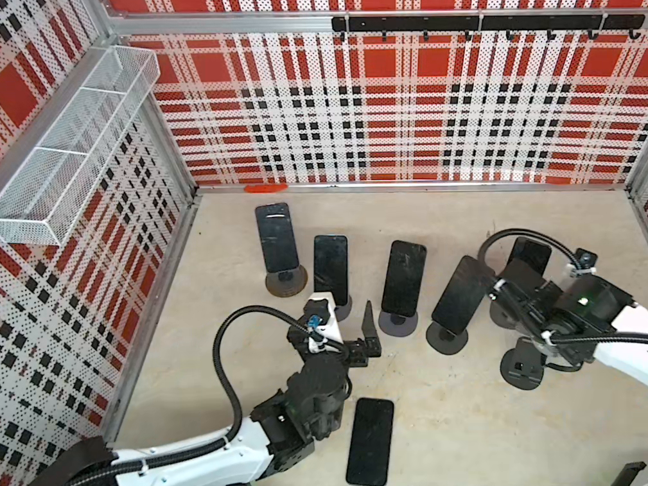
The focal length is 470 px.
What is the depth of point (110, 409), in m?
0.919
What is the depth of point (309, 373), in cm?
59.7
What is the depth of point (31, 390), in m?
0.735
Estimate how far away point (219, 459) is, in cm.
53.0
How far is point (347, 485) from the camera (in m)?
0.791
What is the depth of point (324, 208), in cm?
120.5
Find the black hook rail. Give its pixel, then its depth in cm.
(466, 23), 89.6 cm
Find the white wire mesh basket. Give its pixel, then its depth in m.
(42, 205), 0.694 m
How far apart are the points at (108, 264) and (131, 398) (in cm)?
26.4
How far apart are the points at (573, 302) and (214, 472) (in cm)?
43.9
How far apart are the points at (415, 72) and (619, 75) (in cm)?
44.6
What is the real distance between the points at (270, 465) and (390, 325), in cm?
43.6
